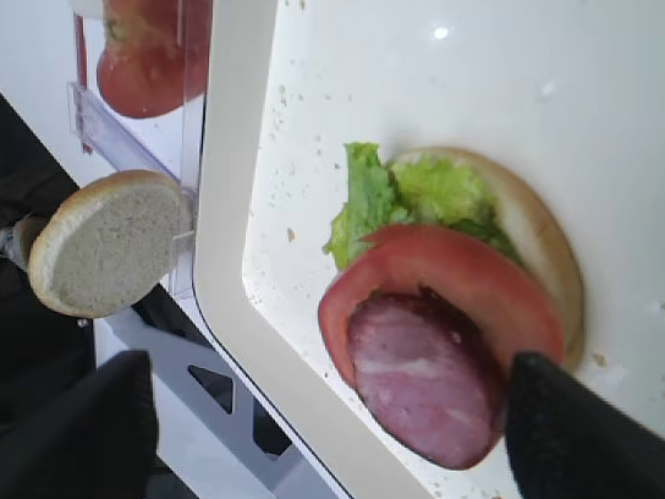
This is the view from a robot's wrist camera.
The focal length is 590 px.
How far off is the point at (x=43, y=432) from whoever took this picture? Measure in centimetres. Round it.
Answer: 9 centimetres
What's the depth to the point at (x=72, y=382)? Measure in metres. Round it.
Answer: 0.49 metres
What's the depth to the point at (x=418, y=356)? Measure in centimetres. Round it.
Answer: 17 centimetres
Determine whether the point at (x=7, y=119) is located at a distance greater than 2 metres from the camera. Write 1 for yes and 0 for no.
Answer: 1
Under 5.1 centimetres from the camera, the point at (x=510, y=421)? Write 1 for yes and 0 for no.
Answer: 0
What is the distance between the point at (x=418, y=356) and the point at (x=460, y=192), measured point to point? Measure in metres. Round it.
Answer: 0.05 metres
